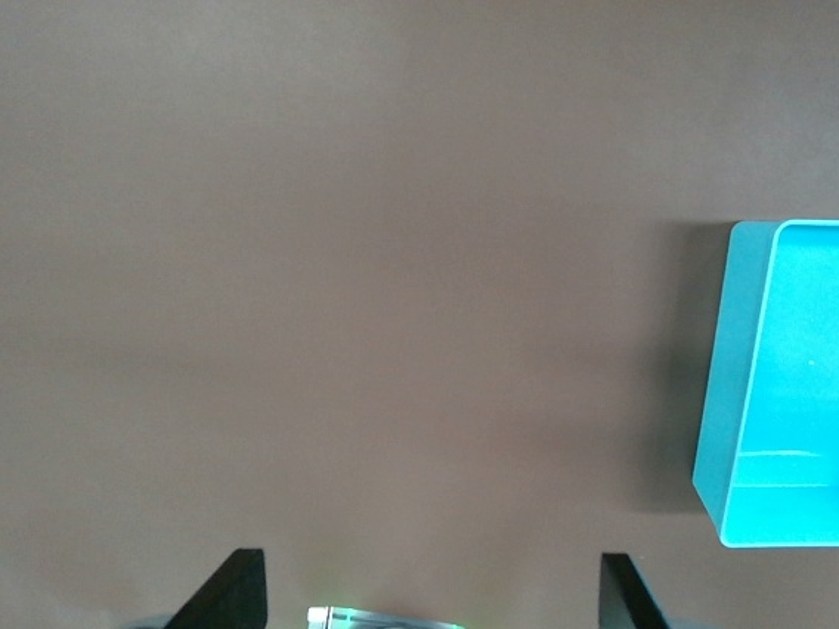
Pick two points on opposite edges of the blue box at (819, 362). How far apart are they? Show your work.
True size ≈ 32.6 cm
Edge pixels: (818, 546), (821, 221)
Size in the image = √((821 - 818)² + (546 - 221)²) = 325 px
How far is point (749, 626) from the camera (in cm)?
73.1
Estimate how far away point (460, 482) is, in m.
0.654
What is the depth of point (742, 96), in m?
0.534
